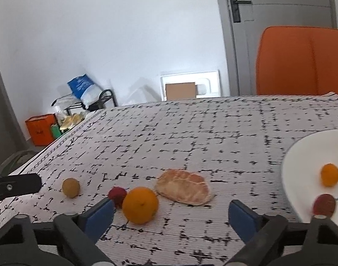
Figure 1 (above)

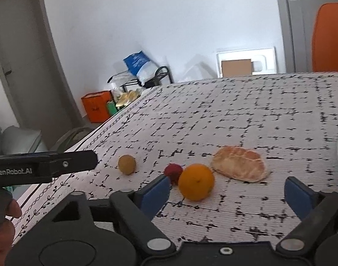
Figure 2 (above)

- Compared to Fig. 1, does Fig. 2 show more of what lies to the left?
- Yes.
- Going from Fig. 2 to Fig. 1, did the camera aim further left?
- No.
